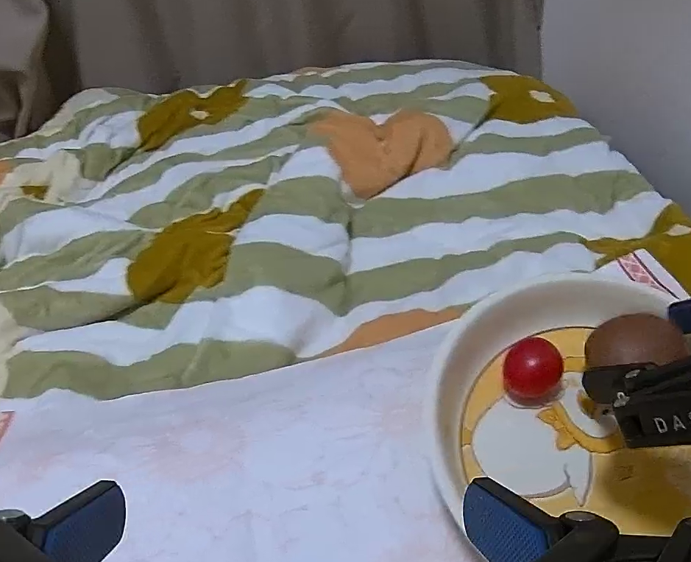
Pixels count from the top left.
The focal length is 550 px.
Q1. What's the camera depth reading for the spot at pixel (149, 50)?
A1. About 46.0 inches

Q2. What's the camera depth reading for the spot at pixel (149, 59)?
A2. About 46.6 inches

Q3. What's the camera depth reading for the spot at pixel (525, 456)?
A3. About 9.9 inches

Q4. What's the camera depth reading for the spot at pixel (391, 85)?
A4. About 41.7 inches

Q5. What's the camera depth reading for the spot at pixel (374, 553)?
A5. About 8.8 inches

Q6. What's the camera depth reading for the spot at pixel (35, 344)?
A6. About 23.2 inches

